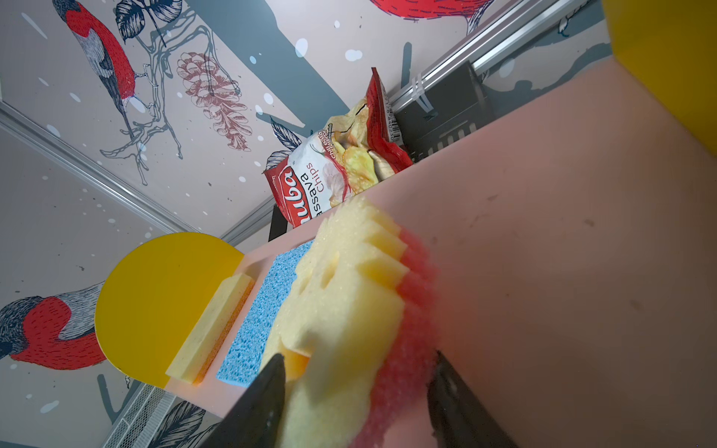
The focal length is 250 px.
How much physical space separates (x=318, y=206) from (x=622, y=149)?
315 mm

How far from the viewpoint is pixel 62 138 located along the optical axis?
0.593 metres

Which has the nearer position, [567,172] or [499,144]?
[567,172]

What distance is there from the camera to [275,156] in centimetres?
50.7

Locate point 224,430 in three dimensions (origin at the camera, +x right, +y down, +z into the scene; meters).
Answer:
(-0.032, 0.048, 0.061)

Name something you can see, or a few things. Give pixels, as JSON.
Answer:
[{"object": "smiley sponge", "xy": [349, 310]}]

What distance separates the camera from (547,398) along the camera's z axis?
8.0 centimetres

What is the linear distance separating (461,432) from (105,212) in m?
0.885

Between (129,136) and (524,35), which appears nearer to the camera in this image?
(524,35)

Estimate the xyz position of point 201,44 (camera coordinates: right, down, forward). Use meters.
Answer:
(-0.240, -0.255, 0.388)

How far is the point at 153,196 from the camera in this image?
2.240 feet

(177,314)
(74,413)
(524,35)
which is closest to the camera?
(524,35)

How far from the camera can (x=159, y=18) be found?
0.376 meters

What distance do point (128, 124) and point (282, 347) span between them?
2.171 feet

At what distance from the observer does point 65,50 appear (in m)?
0.443

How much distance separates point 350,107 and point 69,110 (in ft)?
2.023

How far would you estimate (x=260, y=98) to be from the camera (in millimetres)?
428

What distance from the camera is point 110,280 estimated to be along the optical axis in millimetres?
320
